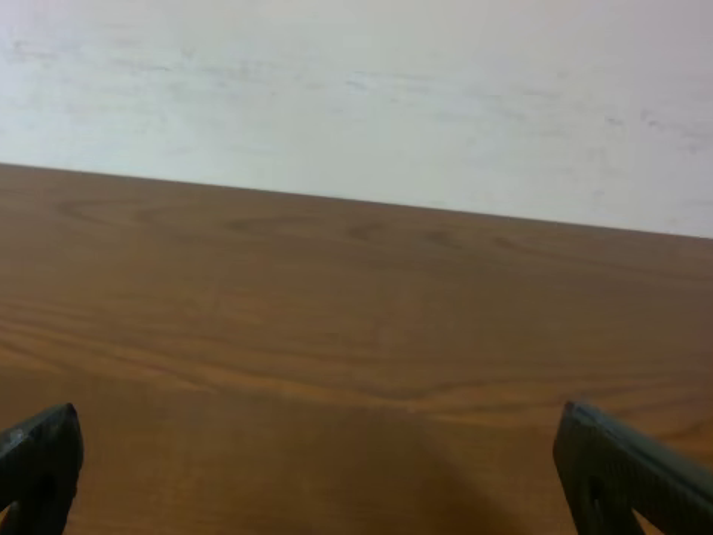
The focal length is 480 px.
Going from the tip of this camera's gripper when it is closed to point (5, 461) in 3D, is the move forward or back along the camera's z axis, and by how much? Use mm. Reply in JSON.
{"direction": "back", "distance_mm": 26}

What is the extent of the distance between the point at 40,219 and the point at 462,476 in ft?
1.541

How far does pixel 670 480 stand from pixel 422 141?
1.771 feet

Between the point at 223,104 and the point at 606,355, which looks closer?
the point at 606,355

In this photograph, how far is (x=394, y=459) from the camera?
288 mm

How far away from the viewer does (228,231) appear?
0.503m

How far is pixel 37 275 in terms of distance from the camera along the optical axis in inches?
15.53

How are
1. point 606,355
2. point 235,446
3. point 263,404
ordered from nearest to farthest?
point 235,446 → point 263,404 → point 606,355

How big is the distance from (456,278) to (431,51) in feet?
0.836

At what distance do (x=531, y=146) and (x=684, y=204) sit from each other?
205mm

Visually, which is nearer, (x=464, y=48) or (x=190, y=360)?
(x=190, y=360)

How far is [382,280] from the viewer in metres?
0.458

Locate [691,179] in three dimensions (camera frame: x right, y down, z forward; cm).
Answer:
(39.2, -10.4, 59.9)

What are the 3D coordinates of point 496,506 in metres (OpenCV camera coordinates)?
(0.077, 0.132, 0.273)

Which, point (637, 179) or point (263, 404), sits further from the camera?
point (637, 179)

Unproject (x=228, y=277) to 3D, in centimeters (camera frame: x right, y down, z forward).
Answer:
(-11.7, 0.9, 43.1)

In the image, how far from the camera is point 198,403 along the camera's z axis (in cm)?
30.3

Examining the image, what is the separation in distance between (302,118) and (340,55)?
82mm

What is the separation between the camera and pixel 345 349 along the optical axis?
367 millimetres

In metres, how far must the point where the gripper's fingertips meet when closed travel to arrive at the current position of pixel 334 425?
0.219

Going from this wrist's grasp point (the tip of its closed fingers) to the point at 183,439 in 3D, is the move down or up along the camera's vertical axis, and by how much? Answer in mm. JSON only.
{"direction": "down", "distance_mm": 68}

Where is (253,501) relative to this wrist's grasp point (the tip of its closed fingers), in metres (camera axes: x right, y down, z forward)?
(-0.047, 0.090, 0.158)

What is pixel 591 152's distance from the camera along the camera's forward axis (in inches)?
23.00

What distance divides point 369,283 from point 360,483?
0.684ft

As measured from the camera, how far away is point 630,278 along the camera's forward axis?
1.707 ft

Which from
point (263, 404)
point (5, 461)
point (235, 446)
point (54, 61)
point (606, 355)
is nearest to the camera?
point (5, 461)

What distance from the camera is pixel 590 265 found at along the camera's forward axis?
536mm
